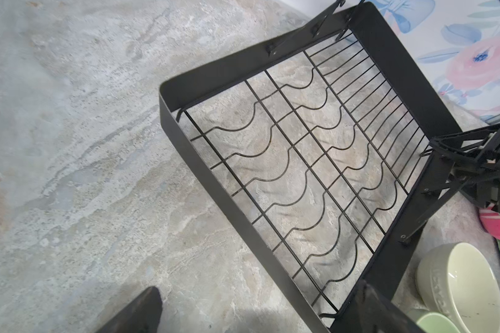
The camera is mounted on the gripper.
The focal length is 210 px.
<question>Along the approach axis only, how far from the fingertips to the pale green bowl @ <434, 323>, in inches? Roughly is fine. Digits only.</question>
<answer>3</answer>
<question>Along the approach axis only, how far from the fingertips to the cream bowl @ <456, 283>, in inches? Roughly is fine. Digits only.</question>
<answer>6</answer>
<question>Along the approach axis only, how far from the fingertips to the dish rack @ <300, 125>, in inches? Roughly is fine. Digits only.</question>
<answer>9</answer>
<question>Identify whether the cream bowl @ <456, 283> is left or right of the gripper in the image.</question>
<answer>right</answer>
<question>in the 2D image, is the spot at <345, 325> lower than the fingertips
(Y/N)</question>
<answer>Y</answer>
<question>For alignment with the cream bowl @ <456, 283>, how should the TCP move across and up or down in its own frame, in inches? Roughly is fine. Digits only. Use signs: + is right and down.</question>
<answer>[13, 8]</answer>
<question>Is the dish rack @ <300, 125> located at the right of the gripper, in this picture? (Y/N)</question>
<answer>Y</answer>
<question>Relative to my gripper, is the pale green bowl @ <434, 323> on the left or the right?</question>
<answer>right</answer>
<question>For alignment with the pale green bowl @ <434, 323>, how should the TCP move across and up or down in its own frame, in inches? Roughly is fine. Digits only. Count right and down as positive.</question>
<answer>[8, 7]</answer>
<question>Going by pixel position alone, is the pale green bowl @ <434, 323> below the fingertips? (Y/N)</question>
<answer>Y</answer>
